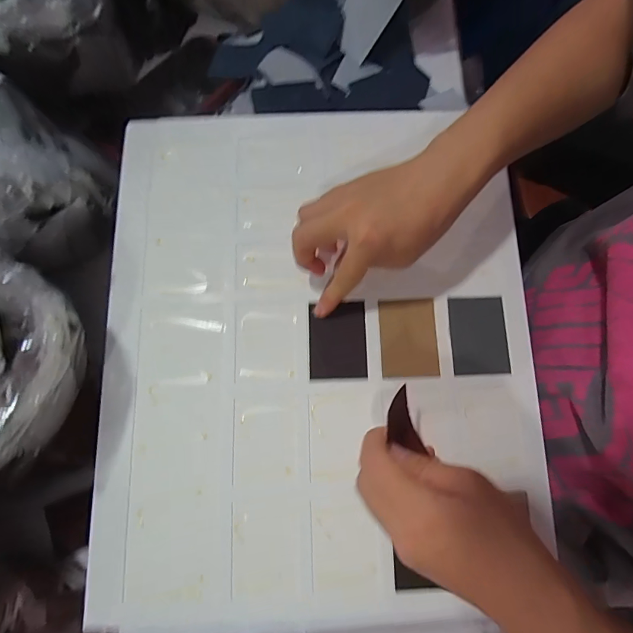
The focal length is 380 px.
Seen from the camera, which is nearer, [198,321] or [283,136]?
[198,321]

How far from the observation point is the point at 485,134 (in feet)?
0.877

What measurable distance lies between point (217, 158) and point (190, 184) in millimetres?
35

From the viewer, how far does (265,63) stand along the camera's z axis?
410mm

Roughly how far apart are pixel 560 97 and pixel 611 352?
184mm

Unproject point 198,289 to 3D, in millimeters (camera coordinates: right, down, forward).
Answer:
(-99, -21, 338)

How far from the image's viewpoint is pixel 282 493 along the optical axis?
11.22 inches

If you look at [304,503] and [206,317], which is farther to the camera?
[206,317]

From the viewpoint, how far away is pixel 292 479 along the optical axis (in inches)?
11.31

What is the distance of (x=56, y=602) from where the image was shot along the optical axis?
0.273m

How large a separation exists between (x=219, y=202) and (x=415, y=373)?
9.13 inches

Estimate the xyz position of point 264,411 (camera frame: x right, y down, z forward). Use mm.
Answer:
(-41, 78, 305)

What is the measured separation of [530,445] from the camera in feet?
0.928

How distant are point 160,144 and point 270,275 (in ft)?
0.563

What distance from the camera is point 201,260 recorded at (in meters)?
0.347

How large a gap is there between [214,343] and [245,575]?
18.0 cm

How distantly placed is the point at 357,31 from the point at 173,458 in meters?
0.442

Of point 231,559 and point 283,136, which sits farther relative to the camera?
point 283,136

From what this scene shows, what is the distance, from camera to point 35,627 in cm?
26.4

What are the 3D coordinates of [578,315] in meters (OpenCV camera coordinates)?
(0.214, 0.000, 0.301)

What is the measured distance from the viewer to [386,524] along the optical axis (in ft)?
0.686
